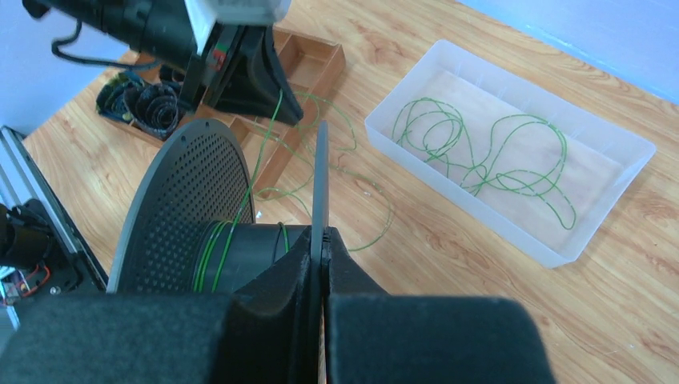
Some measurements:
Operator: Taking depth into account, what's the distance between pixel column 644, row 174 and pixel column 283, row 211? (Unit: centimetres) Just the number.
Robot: 46.9
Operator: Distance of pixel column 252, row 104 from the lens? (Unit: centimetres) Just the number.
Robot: 29.9
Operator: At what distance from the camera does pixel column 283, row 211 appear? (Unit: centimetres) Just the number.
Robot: 50.0
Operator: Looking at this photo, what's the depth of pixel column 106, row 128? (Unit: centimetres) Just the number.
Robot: 62.7
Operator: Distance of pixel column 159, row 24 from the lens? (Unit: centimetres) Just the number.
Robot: 22.2
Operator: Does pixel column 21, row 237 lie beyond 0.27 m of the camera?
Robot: yep
